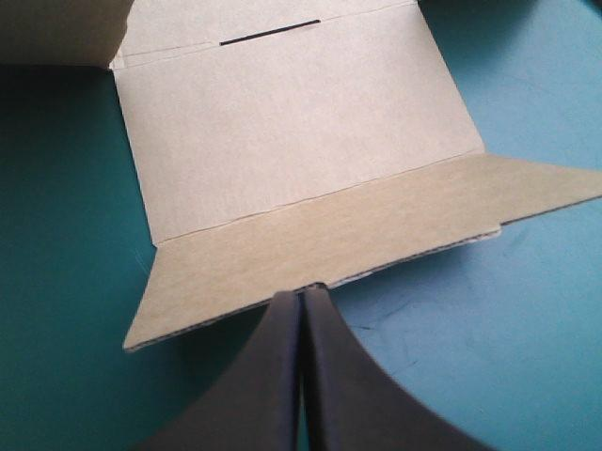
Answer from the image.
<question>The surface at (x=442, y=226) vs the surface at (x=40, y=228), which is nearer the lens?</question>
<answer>surface at (x=442, y=226)</answer>
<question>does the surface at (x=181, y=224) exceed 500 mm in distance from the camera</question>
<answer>no</answer>
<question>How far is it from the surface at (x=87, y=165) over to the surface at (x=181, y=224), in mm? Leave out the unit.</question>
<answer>56</answer>
